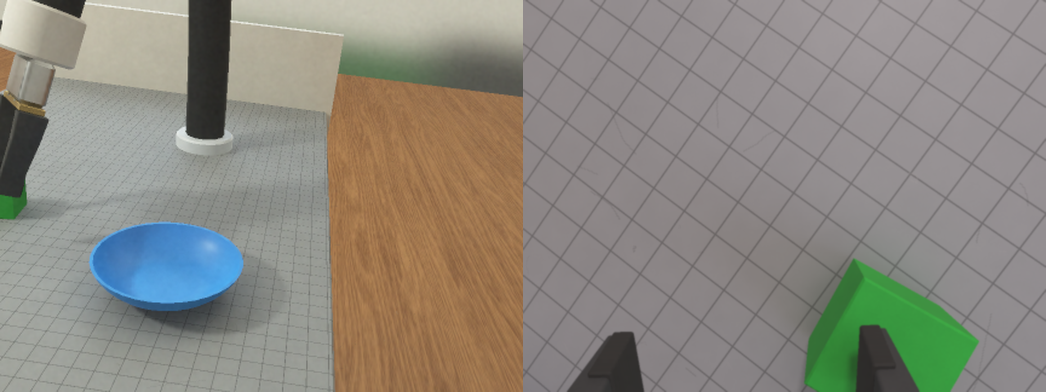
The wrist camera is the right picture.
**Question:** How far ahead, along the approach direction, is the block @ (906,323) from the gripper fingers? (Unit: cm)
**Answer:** 0.8

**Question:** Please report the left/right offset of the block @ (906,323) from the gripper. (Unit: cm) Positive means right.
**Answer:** 4.9

